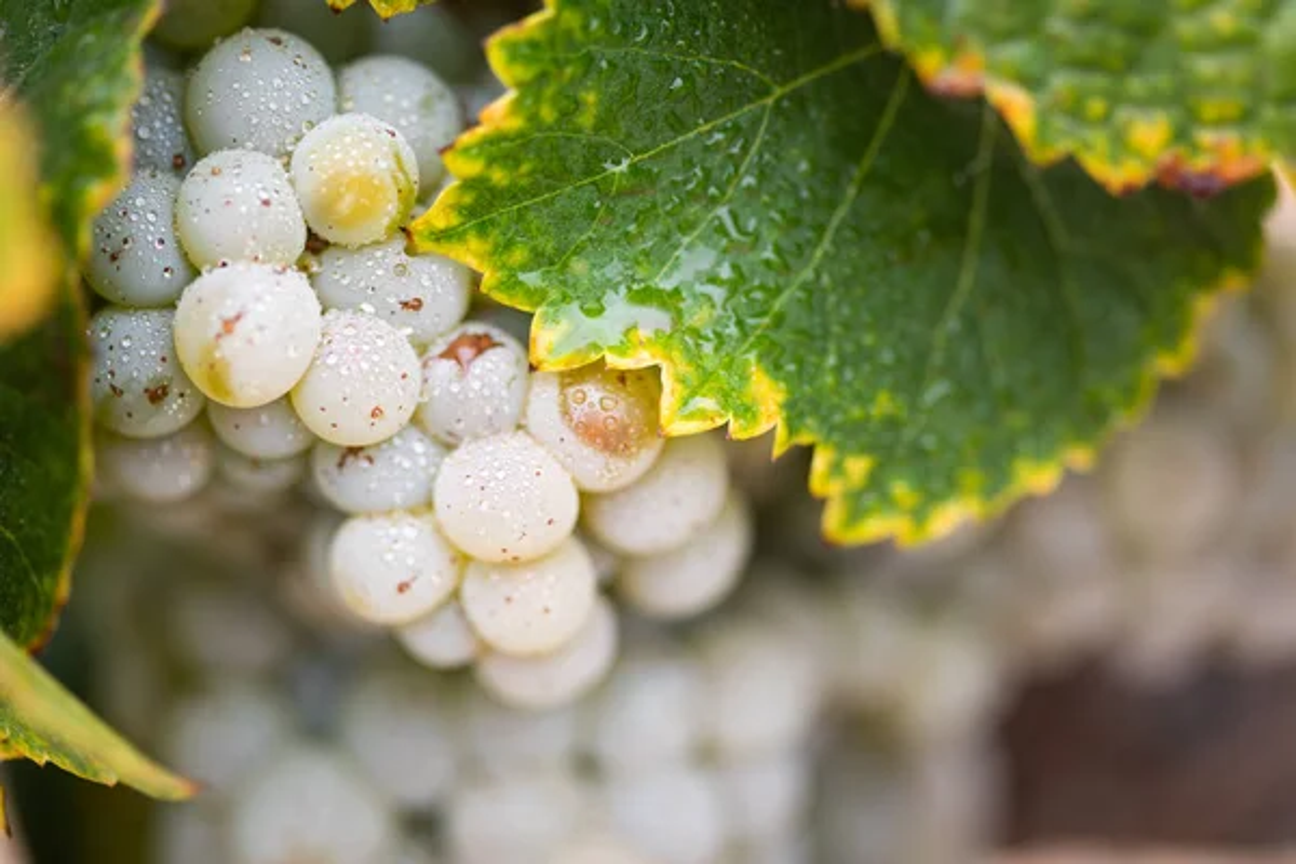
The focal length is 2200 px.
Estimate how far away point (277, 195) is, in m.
0.202
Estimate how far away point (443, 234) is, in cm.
20.3
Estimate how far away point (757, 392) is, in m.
0.210
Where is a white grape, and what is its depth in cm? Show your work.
Position in the image: (396, 286)
Endpoints: (318, 268), (467, 303)
Size in pixels = sqrt((467 - 318)**2 + (303 - 268)**2) = 153 px
Actual size ~ 1.4 cm
Depth = focal length * actual size / size in pixels = 2200 * 1.4 / 153 = 20.1 cm
